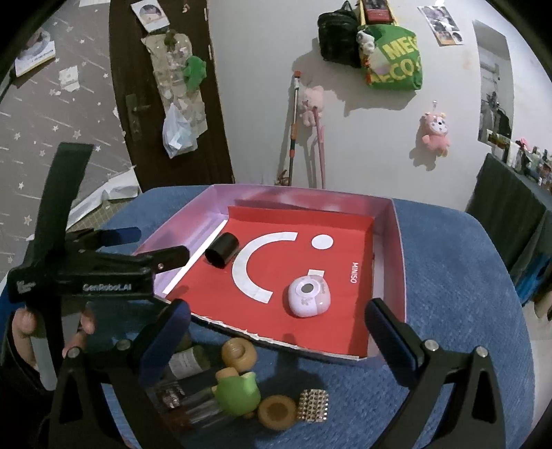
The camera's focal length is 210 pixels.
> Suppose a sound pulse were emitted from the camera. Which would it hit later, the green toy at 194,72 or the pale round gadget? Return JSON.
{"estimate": "the green toy"}
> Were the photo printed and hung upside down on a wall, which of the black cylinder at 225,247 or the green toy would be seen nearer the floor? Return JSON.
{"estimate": "the green toy"}
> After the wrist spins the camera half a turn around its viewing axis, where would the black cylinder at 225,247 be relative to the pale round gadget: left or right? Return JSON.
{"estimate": "right"}
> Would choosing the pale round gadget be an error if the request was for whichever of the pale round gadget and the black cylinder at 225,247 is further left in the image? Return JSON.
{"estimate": "yes"}
